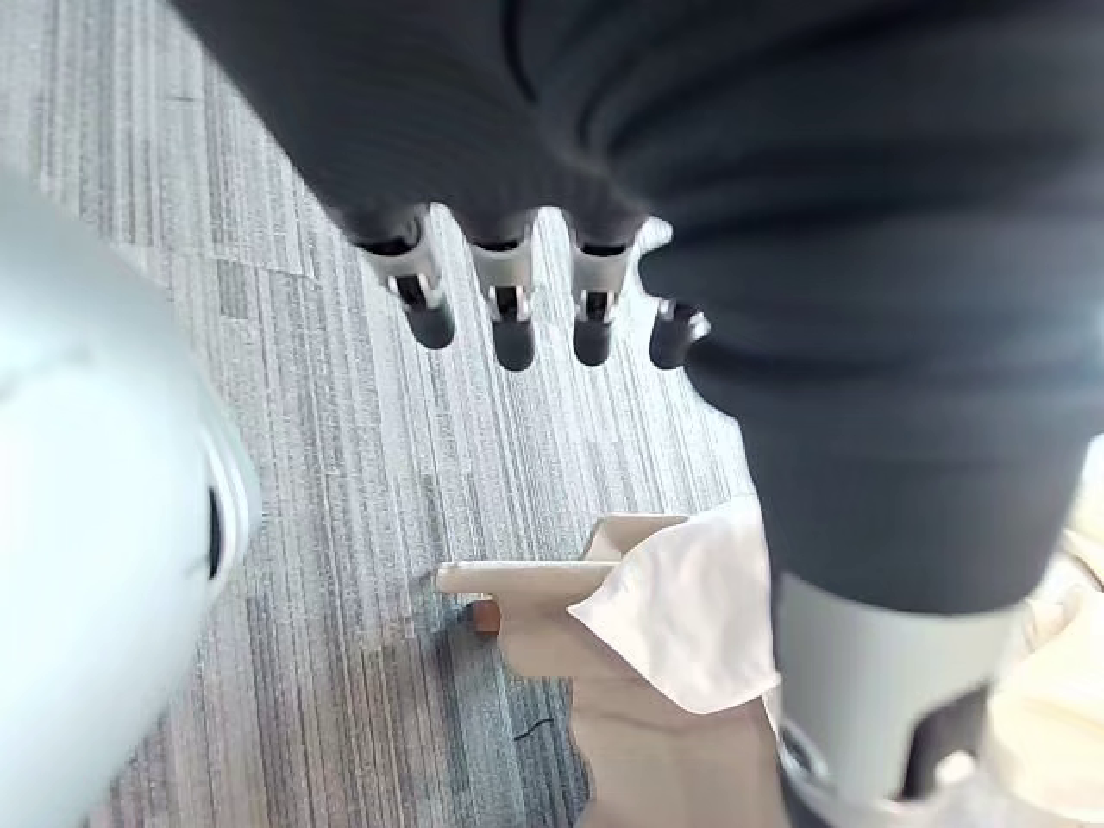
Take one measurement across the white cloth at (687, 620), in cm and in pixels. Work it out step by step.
True span ≈ 13.6 cm
Edge pixels: (653, 534), (722, 707)
Span in pixels = √((722 - 653)² + (707 - 534)²) = 186 px
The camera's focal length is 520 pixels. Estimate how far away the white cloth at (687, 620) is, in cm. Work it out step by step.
Depth = focal length · true span / span in pixels = 520 · 13.6 / 186 = 38.0 cm
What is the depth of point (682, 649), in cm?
38.2
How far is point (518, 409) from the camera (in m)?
0.856
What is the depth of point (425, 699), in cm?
63.6
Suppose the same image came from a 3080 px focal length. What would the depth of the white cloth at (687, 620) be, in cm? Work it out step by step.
Depth = focal length · true span / span in pixels = 3080 · 13.6 / 186 = 225.2 cm
